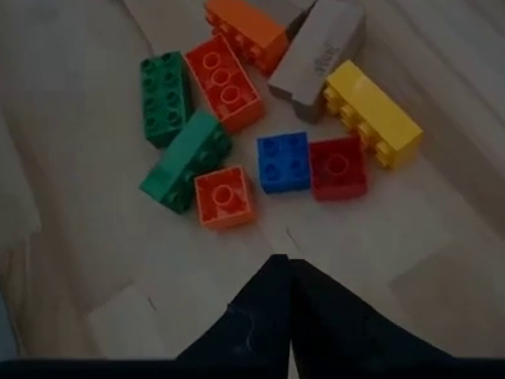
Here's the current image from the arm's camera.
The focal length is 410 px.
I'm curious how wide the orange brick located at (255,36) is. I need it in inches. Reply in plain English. The physical width of the orange brick located at (255,36) comes out to 1.1 in.
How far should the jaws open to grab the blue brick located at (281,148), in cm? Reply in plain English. From the image, the width of the blue brick located at (281,148) is estimated at 3.1 cm.
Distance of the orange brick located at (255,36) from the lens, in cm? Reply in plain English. From the lens, the orange brick located at (255,36) is about 27.5 cm away.
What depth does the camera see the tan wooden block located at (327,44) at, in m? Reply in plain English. Along the camera's viewing axis, the tan wooden block located at (327,44) is 0.270 m out.
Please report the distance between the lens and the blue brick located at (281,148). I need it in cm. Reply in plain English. The estimated depth of the blue brick located at (281,148) from the camera is 26.1 cm.
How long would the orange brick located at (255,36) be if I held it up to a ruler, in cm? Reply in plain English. The estimate for the length of the orange brick located at (255,36) is 6.9 cm.
